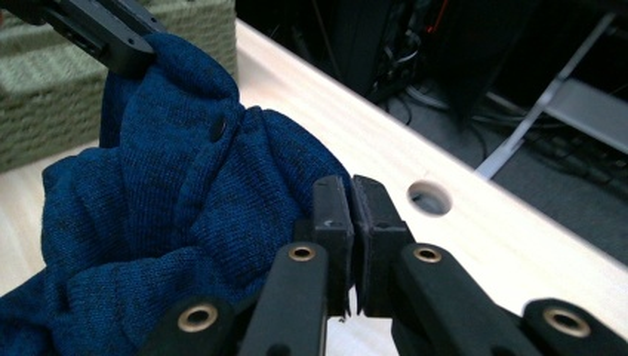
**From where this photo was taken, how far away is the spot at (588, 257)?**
13.2 in

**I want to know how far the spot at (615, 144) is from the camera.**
55.1 in

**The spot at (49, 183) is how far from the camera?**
5.2 in

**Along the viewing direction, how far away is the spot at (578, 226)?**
57.0 in

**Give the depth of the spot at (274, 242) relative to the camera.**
3.8 in

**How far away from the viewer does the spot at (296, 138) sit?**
4.4 in

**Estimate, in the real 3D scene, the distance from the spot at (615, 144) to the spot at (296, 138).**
73.0 in

